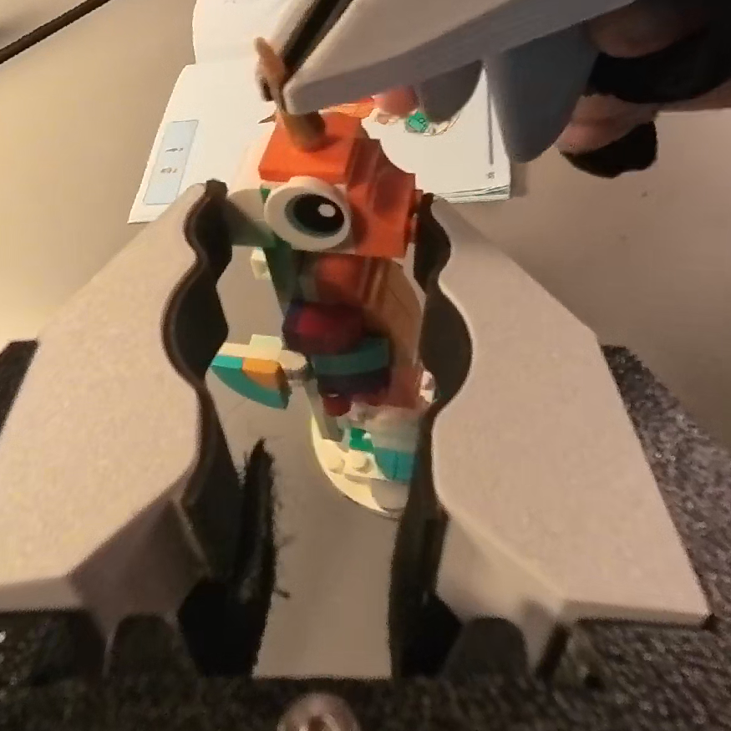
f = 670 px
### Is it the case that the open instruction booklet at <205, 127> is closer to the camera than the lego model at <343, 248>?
nope

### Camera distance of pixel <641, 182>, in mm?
265mm, roughly.

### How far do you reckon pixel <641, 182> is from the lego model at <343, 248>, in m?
roughly 0.187m

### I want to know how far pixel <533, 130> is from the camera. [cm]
14.3cm from the camera.

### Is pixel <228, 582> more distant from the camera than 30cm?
nope

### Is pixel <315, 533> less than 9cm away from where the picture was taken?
nope

